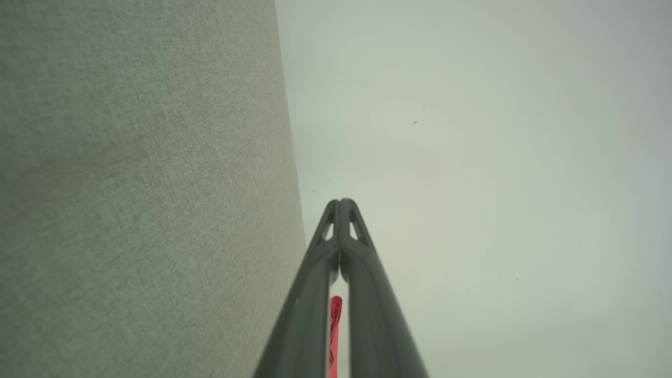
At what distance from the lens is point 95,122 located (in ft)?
0.424

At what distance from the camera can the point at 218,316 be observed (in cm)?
23.5

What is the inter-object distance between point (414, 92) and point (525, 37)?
0.205 m

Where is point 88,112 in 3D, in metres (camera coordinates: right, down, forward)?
(-0.128, -0.046, 0.125)

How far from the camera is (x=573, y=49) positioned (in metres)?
0.421

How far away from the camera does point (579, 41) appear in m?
0.415

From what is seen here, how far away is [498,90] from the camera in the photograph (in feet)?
1.507

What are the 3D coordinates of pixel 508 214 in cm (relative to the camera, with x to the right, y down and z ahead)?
(37.3, 3.1, 54.2)

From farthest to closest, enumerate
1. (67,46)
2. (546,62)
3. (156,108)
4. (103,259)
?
(546,62), (156,108), (103,259), (67,46)

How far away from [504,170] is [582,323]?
0.517m

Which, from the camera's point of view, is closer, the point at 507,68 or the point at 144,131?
the point at 144,131

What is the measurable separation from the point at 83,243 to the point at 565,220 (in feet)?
2.482

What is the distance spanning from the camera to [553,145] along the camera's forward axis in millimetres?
485

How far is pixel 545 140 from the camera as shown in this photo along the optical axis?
0.483 meters

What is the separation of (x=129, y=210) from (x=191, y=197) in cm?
5.3

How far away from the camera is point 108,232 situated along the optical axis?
0.138 metres

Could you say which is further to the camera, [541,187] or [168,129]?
[541,187]

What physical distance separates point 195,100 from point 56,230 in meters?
0.132

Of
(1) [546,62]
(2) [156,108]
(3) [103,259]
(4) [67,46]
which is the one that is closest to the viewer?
(4) [67,46]

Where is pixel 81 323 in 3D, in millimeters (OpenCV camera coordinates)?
(-131, 63, 123)

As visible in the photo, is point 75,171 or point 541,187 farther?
point 541,187

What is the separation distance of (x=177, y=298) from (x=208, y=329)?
0.176 feet

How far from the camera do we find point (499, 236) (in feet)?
1.848
